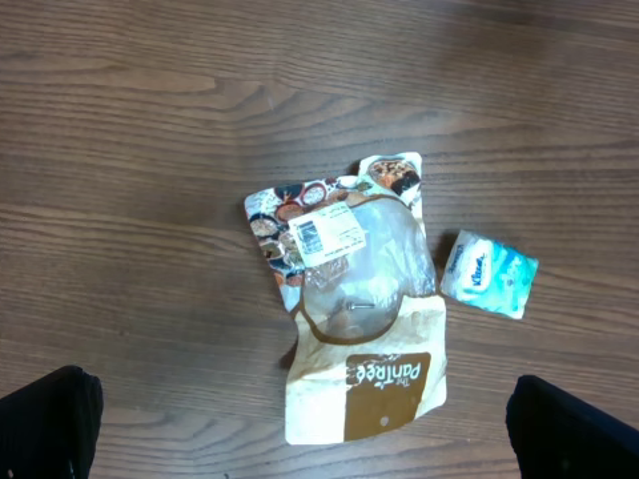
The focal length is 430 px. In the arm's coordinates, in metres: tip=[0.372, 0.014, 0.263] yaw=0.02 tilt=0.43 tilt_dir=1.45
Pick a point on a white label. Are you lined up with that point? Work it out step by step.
White label: pixel (328, 232)
Spot straight below the gripper: (280, 274)
Offset right in the picture ≈ 0.035 m
Offset up in the picture ≈ 0.032 m
Picture right, in the arm's axes = (cos(yaw), sin(yaw)) = (cos(0.02), sin(0.02)) = (1.000, 0.020)
Picture up, in the arm's axes = (-sin(yaw), cos(yaw)) = (-0.020, 1.000)
Move = offset right × picture right + offset up × picture up = 0.035 × (1.000, 0.020) + 0.032 × (-0.020, 1.000) = (0.034, 0.033) m
New position = tip + move = (0.372, 0.014) + (0.034, 0.033) = (0.406, 0.047) m
Distance to move = √(0.034² + 0.033²) = 0.047 m
Lined up (within 0.02 m)? 0.047 ≥ 0.02, so no
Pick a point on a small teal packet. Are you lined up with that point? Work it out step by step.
Small teal packet: pixel (490, 273)
Spot straight below the gripper: (280, 274)
Offset right in the picture ≈ 0.162 m
Offset up in the picture ≈ 0.002 m
Picture right, in the arm's axes = (cos(yaw), sin(yaw)) = (cos(0.02), sin(0.02)) = (1.000, 0.020)
Picture up, in the arm's axes = (-sin(yaw), cos(yaw)) = (-0.020, 1.000)
Move = offset right × picture right + offset up × picture up = 0.162 × (1.000, 0.020) + 0.002 × (-0.020, 1.000) = (0.162, 0.005) m
New position = tip + move = (0.372, 0.014) + (0.162, 0.005) = (0.534, 0.019) m
Distance to move = √(0.162² + 0.005²) = 0.162 m
Lined up (within 0.02 m)? 0.162 ≥ 0.02, so no
